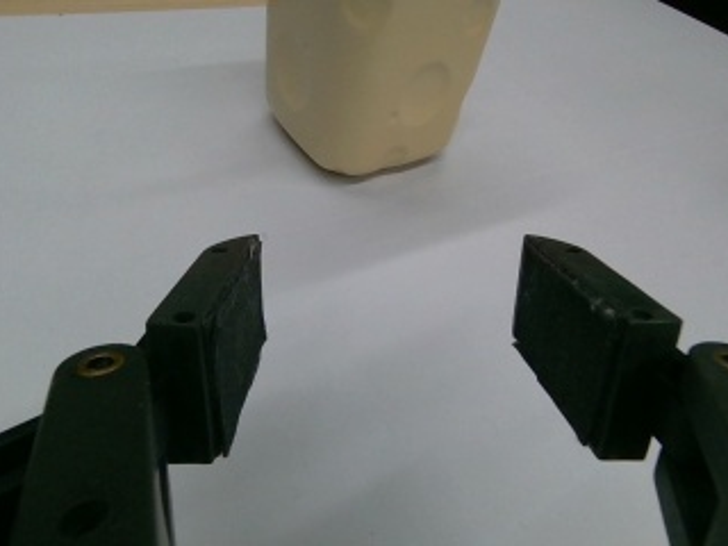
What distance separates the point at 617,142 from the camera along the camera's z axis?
315mm

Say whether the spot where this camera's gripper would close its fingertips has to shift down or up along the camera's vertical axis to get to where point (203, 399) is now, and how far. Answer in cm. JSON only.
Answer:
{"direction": "down", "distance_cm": 2.4}

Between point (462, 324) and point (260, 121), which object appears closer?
point (462, 324)

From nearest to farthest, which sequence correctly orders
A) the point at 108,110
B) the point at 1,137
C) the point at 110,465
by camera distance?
the point at 110,465, the point at 1,137, the point at 108,110

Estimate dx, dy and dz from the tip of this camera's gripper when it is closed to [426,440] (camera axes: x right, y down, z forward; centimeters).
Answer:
(1.6, 5.8, 5.1)

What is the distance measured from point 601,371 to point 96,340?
0.489ft

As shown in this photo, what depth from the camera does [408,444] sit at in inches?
6.15

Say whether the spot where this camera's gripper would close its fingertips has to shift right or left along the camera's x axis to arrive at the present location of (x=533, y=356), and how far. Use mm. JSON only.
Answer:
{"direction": "right", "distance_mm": 32}

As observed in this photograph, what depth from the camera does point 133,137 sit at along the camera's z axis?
0.234 metres

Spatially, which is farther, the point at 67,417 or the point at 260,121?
the point at 260,121

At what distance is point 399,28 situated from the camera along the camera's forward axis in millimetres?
186

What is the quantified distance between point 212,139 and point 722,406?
0.233m

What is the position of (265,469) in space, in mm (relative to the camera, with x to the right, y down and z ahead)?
(-29, 57, 143)

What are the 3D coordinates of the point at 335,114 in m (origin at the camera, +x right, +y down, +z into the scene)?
(-0.012, -0.068, 0.212)

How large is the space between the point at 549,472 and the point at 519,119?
0.225m

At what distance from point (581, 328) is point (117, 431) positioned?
0.240 feet

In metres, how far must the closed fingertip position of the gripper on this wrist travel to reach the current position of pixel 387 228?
0.115

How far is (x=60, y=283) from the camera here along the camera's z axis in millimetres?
172

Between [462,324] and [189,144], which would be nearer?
[462,324]

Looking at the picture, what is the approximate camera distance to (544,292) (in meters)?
0.098

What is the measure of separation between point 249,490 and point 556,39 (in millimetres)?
425

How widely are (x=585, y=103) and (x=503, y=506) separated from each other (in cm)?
29.3

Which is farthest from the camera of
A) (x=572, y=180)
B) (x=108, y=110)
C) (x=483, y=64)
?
(x=483, y=64)

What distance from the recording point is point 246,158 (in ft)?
0.782

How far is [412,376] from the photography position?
0.173m

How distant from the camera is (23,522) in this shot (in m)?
0.048

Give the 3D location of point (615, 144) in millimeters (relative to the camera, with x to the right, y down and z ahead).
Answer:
(159, -81, 312)
